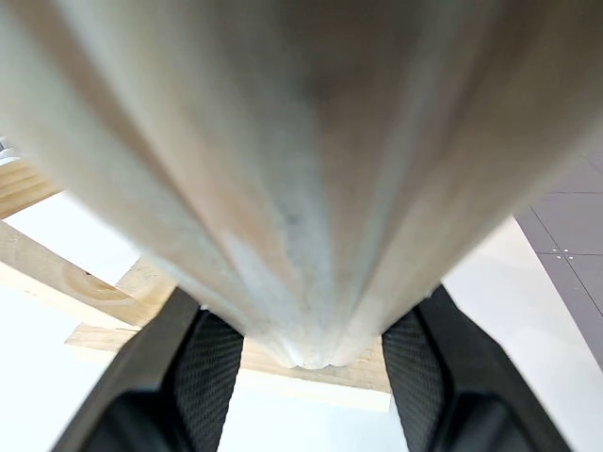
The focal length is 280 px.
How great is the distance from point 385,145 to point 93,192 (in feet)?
0.150

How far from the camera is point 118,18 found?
0.033 meters

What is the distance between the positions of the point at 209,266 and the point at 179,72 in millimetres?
34

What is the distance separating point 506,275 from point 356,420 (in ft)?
0.579

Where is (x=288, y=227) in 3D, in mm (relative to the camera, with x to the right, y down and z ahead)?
(-3, -3, 49)

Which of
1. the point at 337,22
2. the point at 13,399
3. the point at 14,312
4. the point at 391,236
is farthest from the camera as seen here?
the point at 14,312

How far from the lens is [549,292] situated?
0.227m

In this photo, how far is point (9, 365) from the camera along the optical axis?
0.225 meters

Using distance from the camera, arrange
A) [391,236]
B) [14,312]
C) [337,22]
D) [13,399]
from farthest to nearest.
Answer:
[14,312] → [13,399] → [391,236] → [337,22]

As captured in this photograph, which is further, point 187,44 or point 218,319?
point 218,319

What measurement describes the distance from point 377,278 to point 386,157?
2.7 cm

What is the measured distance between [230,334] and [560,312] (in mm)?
251

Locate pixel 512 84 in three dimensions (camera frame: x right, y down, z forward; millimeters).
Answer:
(26, -21, 36)

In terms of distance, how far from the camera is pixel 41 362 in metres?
0.226

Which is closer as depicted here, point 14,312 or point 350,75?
point 350,75

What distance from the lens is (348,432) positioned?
16.9 cm

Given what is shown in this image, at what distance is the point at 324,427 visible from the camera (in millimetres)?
172

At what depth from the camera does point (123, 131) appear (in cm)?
3.9

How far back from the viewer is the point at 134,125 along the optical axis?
3.8 centimetres

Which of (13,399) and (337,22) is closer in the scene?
(337,22)

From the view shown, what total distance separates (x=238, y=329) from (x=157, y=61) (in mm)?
62

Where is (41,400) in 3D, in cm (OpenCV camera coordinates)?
(-19.1, 11.0, 20.2)

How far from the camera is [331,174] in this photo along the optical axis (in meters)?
0.043
